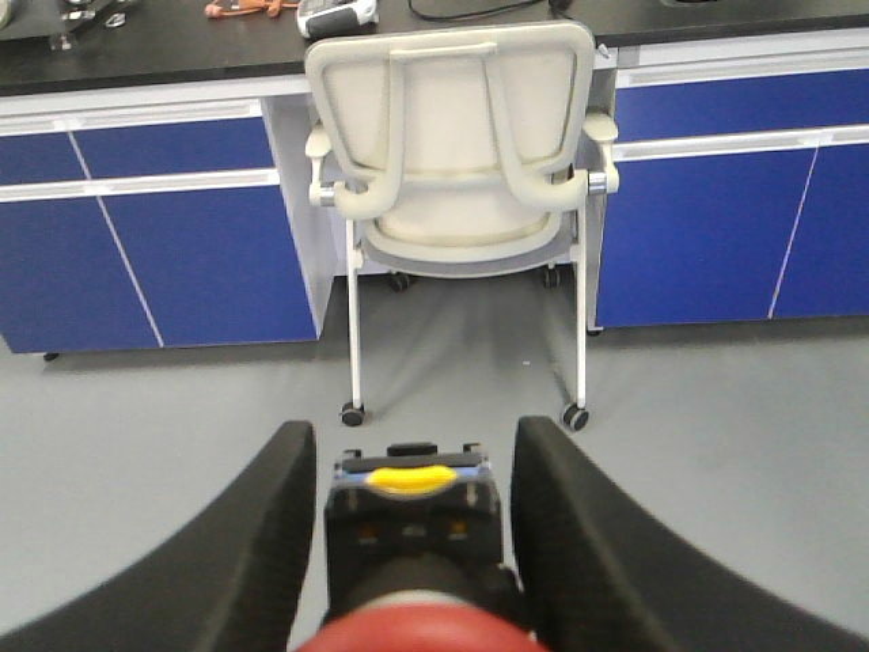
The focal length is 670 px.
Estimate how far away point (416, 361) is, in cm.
169.3
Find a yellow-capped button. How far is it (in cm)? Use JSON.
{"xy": [421, 482], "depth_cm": 10.7}
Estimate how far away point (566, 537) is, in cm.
9.3
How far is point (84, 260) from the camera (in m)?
1.586
